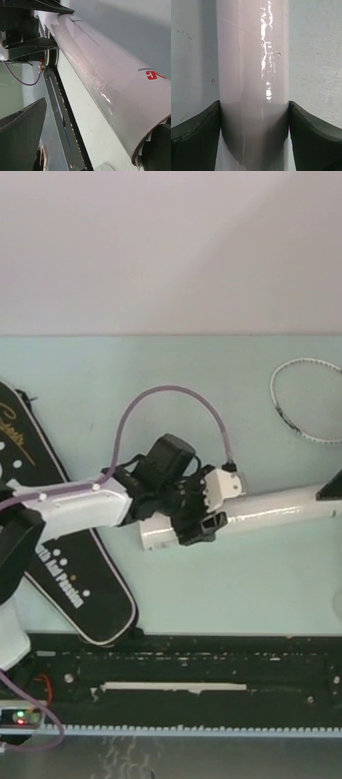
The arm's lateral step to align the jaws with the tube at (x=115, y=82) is 1 in to the right.
